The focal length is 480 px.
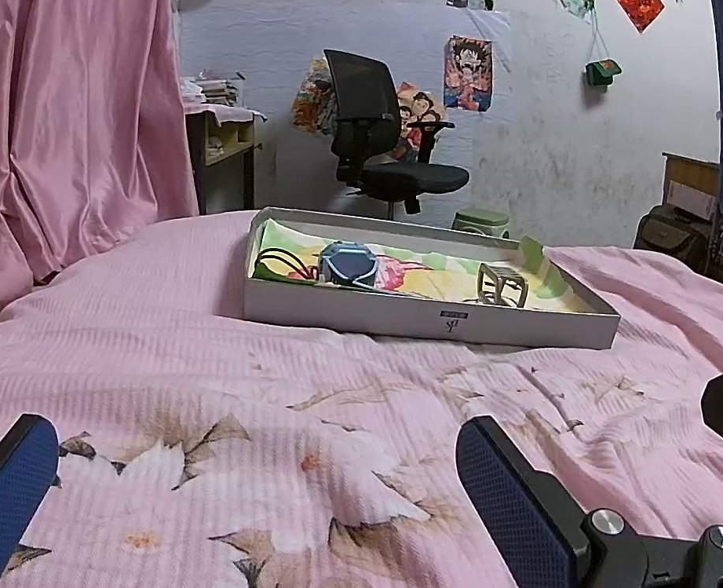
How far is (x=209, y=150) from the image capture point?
3.997ft

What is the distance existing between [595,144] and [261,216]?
7.663 feet

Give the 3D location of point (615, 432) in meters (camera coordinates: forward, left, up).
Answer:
(0.238, -0.147, -0.076)

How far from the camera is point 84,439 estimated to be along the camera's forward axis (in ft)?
0.562

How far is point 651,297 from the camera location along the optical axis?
50.4cm

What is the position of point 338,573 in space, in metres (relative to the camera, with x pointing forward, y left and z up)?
(0.138, 0.003, -0.090)

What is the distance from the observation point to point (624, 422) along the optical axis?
250mm

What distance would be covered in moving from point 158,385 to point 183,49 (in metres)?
2.247

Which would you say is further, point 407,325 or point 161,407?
point 407,325

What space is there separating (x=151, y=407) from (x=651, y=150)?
2897mm

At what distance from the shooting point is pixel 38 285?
25.25 inches

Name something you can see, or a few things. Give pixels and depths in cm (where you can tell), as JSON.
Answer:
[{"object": "blue hexagonal case", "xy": [346, 264], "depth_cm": 43.1}, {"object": "black office chair", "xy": [384, 144]}, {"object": "small desk", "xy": [223, 136]}, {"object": "small metal frame stand", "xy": [499, 283], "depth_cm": 50.3}, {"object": "shallow grey box tray", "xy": [423, 323], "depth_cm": 37.2}, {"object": "green stool", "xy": [482, 224]}]

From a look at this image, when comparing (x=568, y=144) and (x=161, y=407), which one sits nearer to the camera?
(x=161, y=407)

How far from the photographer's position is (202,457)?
0.596 feet

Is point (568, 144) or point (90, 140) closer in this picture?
point (90, 140)

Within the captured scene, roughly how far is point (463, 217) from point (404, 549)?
83.17 inches

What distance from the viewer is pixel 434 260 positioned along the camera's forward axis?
584 mm

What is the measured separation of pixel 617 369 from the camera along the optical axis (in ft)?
1.174
